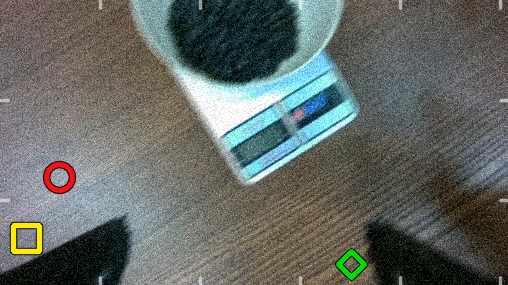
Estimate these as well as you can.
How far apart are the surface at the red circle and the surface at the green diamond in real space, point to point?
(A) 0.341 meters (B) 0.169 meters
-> A
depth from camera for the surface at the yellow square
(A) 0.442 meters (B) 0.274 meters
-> B
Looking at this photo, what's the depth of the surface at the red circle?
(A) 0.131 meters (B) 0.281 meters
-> B
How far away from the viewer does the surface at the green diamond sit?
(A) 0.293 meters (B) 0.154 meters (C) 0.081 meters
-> A
